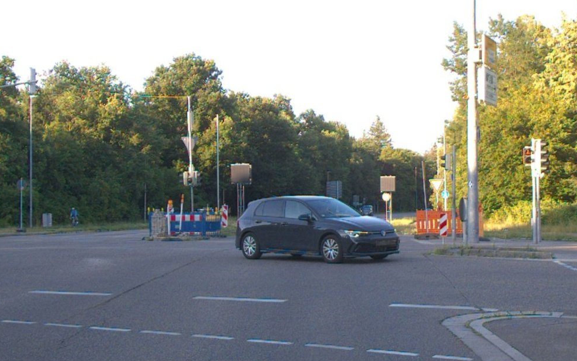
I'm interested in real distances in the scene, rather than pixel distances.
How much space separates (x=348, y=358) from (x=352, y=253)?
11.9 m

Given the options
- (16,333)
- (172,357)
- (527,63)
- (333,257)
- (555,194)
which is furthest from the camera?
(527,63)

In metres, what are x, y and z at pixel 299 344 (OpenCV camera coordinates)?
(0.11, 1.63, 9.90)

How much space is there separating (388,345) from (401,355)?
22.4 inches

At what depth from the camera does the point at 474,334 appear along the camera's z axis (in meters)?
10.4

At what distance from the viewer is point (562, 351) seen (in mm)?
9213

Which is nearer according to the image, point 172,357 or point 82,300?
point 172,357

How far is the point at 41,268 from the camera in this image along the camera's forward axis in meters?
20.6

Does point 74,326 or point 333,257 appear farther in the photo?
point 333,257

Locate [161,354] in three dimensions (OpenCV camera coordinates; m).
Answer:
(-1.24, 1.62, 9.31)

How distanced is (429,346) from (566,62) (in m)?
58.0

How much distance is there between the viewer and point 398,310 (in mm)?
12379

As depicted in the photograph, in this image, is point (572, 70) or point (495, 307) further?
point (572, 70)

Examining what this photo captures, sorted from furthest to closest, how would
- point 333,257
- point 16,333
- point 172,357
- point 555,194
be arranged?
point 555,194, point 333,257, point 16,333, point 172,357

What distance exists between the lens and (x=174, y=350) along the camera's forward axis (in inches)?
370

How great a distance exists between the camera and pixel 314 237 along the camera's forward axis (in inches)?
831

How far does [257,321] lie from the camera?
11.6m

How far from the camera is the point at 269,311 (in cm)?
1242

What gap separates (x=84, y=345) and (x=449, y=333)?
3.92 meters

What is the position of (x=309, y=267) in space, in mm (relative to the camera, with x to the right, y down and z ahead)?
(436, 1716, 19571)

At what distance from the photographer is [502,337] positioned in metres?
10.2

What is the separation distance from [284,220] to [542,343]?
12244 millimetres

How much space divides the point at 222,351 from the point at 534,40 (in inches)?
2790
